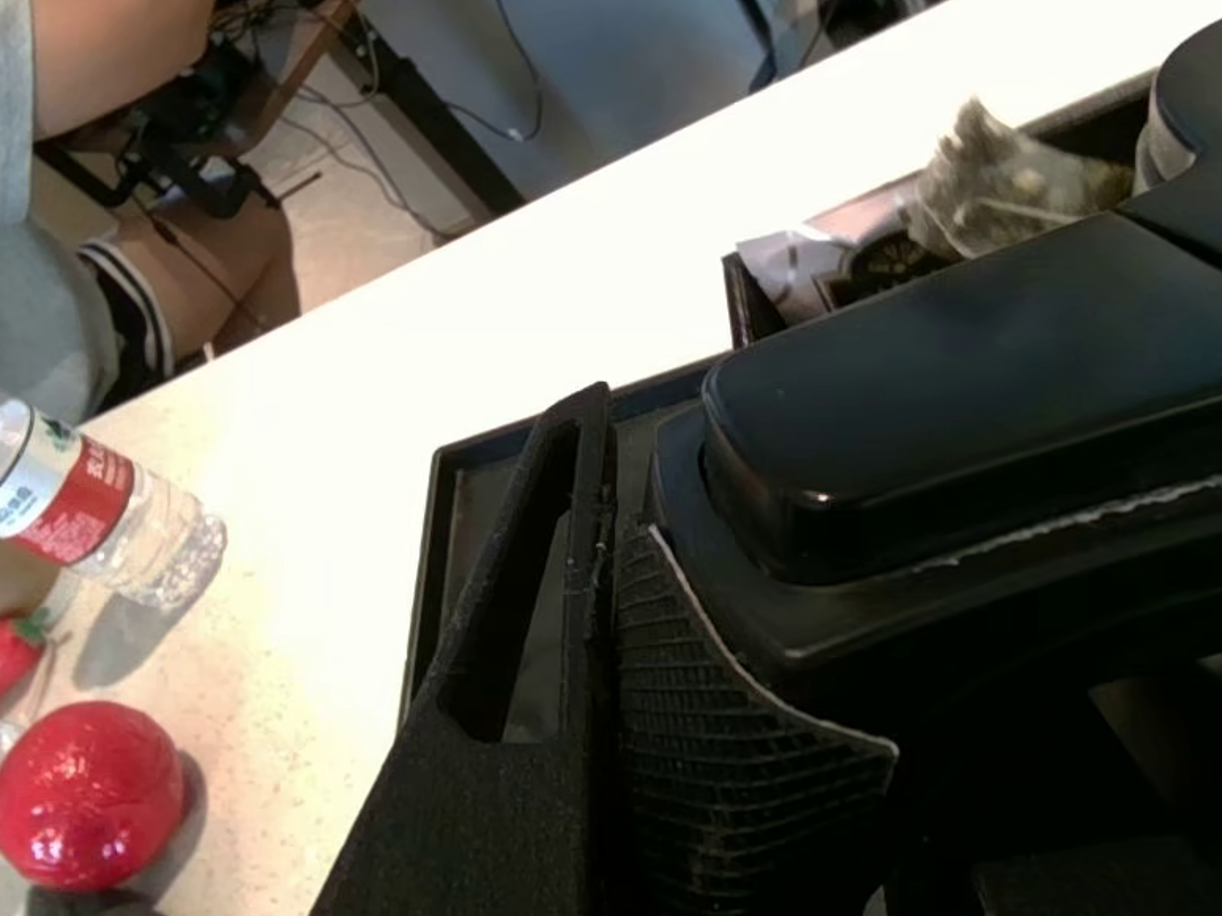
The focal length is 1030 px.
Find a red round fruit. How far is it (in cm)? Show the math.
Pixel: (90, 778)
Edge pixels: (24, 734), (151, 861)
Span in the image = √((151 - 24)² + (861 - 734)²) = 180 px
Actual span ≈ 7.8 cm
Depth = focal length × actual span / span in the image = 1030 × 7.8 / 180 = 44.6 cm
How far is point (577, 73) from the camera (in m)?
1.804
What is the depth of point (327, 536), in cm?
52.4
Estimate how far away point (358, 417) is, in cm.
56.3
